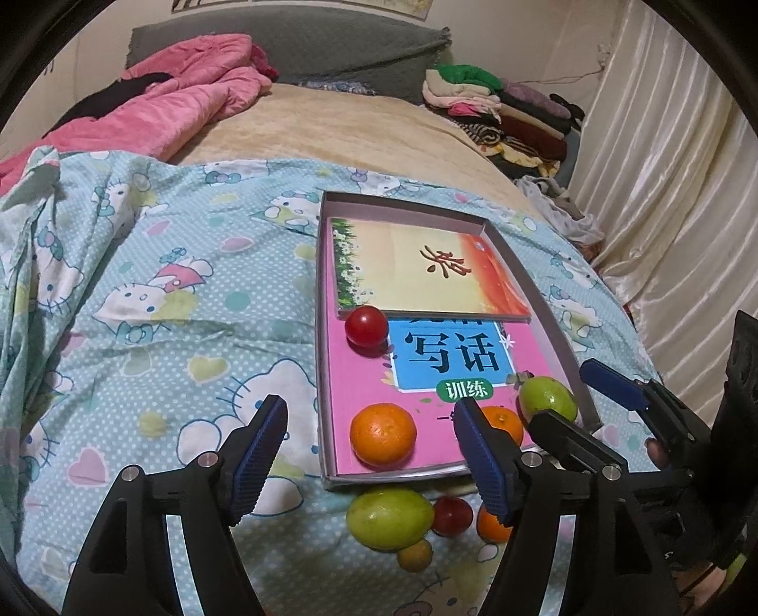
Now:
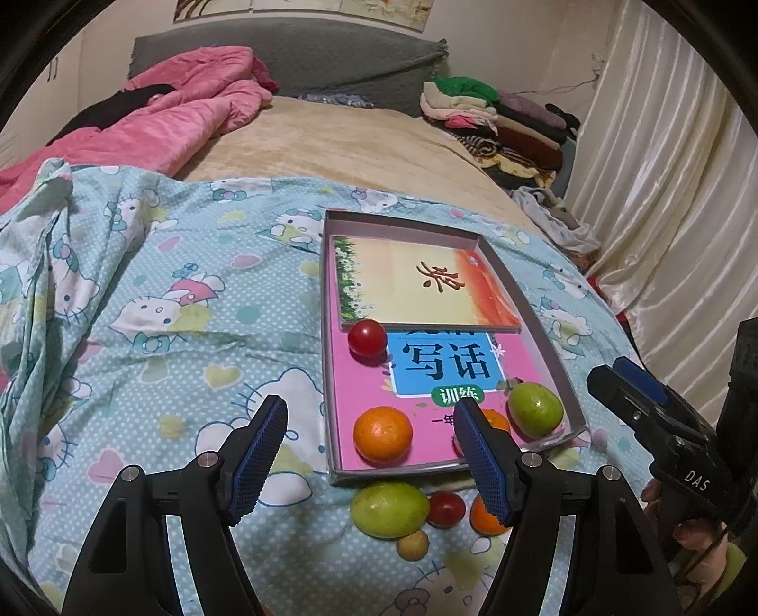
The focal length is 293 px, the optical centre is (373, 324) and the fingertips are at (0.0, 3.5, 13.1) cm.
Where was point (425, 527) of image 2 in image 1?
[428, 535]
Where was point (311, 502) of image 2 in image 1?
[301, 511]
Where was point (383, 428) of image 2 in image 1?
[382, 428]
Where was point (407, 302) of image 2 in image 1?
[409, 287]
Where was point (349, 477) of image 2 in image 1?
[345, 483]
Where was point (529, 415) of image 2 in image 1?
[542, 412]
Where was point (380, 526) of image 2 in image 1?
[379, 537]
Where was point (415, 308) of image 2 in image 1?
[418, 294]
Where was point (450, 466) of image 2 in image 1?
[457, 469]
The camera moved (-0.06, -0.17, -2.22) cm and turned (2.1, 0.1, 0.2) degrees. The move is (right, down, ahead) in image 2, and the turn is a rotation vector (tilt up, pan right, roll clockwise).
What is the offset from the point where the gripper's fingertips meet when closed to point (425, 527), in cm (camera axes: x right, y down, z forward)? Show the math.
In image 1: (428, 535)
Lens distortion: too large to triangulate
Estimated depth ≈ 16.8 cm
Right of the camera ≈ 3.7 cm
Down from the camera ≈ 14.3 cm
From the fingertips = (right, down, depth) − fingertips = (3.7, 14.3, 16.8) − (0.0, 3.5, 13.1) = (3.7, 10.8, 3.7) cm
Would the fingertips close on that exact spot? no
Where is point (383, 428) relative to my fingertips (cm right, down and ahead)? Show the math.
In image 1: (382, 428)
Lens distortion: small
With the camera's turn undone = (382, 428) rotated by (-2.1, -0.1, -0.2) degrees = (382, 440)
Parallax in y = 440 − 428 = 12 px
Pixels from centre = 440 − 324 = 116 px
Depth = (focal length × move down − pixels from centre × move ahead) ÷ parallax = (293 × (-0.17) − 116 × (-2.22)) ÷ 12 = (-49.81 − (-257.52)) ÷ 12 = 207.71 ÷ 12 = 17.3 cm
Right of the camera ≈ 0.6 cm
Down from the camera ≈ 6.4 cm
From the fingertips = (right, down, depth) − fingertips = (0.6, 6.4, 17.3) − (0.0, 3.5, 13.1) = (0.6, 2.9, 4.2) cm
Would the fingertips close on that exact spot? no
